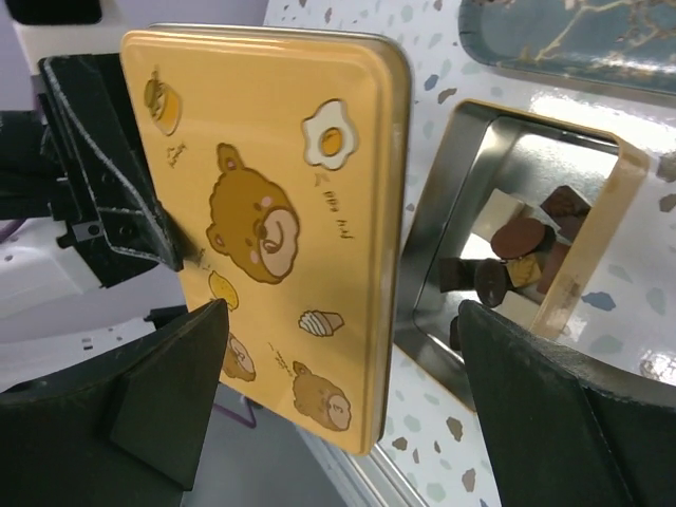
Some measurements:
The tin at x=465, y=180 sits 336mm from the camera.
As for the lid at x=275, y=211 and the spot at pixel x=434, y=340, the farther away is the spot at pixel x=434, y=340.
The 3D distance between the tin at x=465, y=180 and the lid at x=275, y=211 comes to 227mm.
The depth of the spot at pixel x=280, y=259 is 161mm.
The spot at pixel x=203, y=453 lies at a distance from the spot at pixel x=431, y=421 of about 458mm.
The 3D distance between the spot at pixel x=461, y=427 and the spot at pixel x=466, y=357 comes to 230mm.
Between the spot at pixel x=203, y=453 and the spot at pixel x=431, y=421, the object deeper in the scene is the spot at pixel x=203, y=453.
